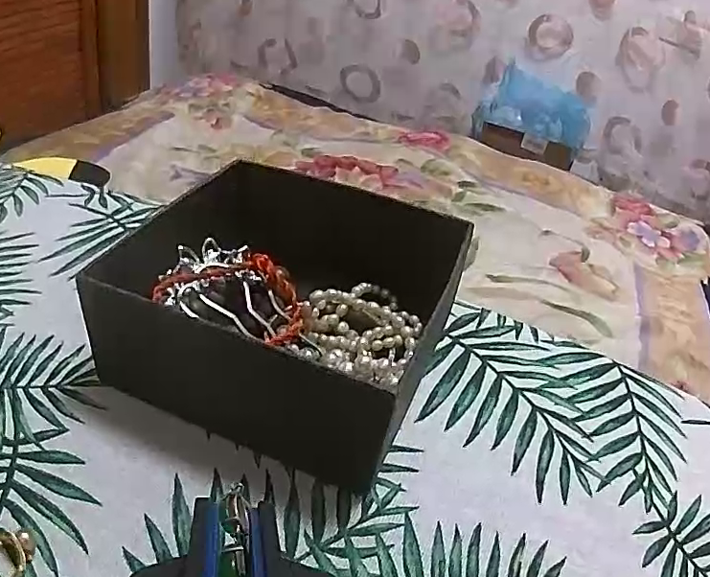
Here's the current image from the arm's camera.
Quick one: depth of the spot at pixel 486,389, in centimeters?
It's roughly 27.1 cm from the lens.
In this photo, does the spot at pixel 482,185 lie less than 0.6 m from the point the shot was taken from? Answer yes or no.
No.
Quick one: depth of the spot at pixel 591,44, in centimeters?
I'd say 176.0 cm.
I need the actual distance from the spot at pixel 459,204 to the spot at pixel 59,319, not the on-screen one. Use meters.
Somewhere around 0.951 m.
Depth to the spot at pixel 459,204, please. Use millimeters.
The spot at pixel 459,204 sits about 1134 mm away.
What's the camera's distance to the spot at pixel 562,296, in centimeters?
Looks like 91.7 cm.
